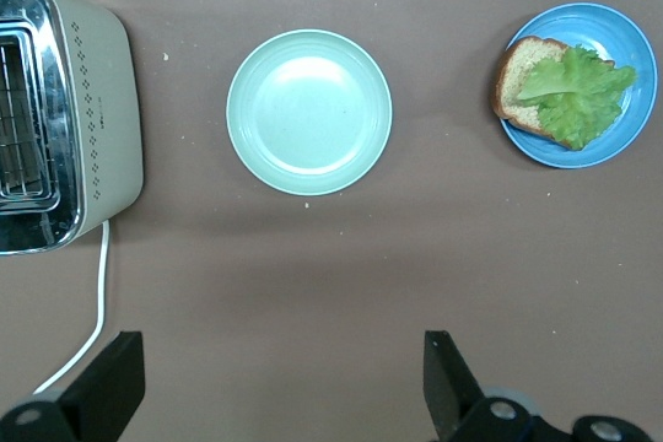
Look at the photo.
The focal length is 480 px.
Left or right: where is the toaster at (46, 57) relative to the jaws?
Left, I think.
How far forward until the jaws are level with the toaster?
Looks like 250 mm.
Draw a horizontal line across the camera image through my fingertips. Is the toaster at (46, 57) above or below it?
In the camera image, the toaster at (46, 57) is above the fingertips.
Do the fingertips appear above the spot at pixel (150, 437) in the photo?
Yes.
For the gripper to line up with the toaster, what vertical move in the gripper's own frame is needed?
Should be 129 mm up.
